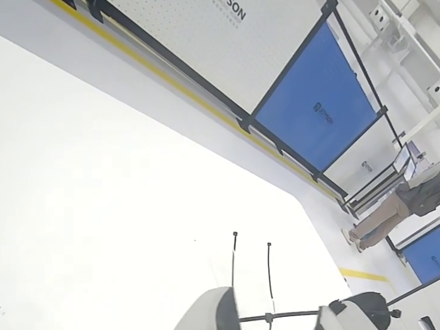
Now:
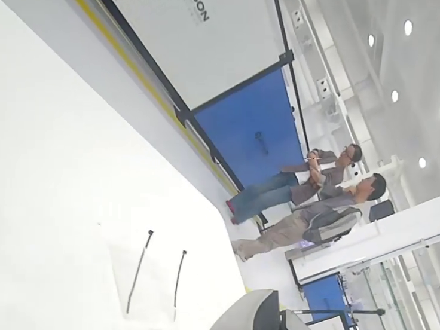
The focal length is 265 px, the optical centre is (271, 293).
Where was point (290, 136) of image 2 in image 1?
[353, 93]
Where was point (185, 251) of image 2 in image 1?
[269, 243]
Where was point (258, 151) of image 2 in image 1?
[319, 121]
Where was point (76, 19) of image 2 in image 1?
[141, 76]
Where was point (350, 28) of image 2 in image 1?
out of view
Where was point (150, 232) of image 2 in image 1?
[234, 233]
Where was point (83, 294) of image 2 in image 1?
[193, 302]
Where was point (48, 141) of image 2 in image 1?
[138, 180]
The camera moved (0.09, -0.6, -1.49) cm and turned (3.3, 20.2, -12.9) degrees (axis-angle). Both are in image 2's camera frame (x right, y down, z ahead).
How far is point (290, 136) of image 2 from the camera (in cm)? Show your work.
In image 1: (353, 93)
Lens distortion: small
Corrected for the turn = (353, 93) rotated by (-3.3, -20.2, 12.9) degrees = (293, 139)
Shift in x = 293 - 290 = 3 px, too small to triangulate
Depth by eye ≈ 254.2 cm
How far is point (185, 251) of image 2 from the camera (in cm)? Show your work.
In image 1: (269, 243)
Lens distortion: small
Corrected for the turn = (269, 243) rotated by (-3.3, -20.2, 12.9) degrees = (183, 246)
Shift in y = 246 - 251 = -5 px, too small to triangulate
Depth by eye ≈ 47.7 cm
